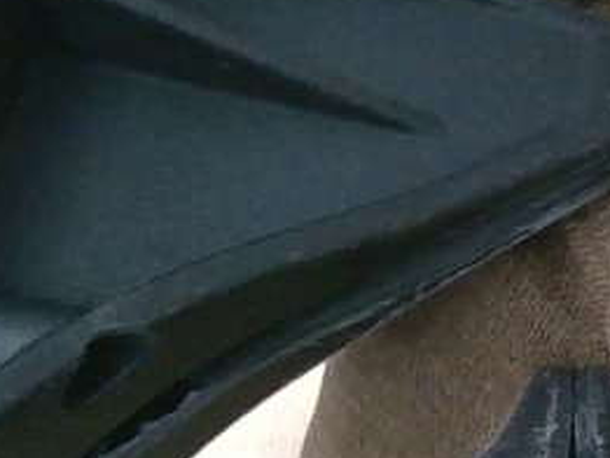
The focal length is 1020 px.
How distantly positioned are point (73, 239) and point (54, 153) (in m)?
0.011

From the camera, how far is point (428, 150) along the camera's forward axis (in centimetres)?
11.9

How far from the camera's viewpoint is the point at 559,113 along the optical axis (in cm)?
12.1

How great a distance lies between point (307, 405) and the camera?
0.228m

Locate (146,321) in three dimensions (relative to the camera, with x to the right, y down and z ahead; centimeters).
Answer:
(-1.4, 0.9, 10.1)

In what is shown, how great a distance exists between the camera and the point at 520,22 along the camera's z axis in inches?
5.02

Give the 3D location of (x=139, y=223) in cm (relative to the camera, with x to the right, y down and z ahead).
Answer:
(-1.6, 0.0, 11.5)

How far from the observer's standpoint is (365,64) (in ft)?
0.408

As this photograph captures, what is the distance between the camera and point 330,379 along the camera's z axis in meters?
0.176

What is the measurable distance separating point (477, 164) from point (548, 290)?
0.029 metres

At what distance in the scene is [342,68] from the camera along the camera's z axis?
0.407 ft

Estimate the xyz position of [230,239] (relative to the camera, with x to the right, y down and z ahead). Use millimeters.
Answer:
(-7, 1, 114)

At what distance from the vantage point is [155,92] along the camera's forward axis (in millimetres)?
123

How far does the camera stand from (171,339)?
107 millimetres

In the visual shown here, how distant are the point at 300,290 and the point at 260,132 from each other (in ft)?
0.062

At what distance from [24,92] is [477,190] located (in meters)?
0.050

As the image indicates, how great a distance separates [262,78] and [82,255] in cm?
2.7
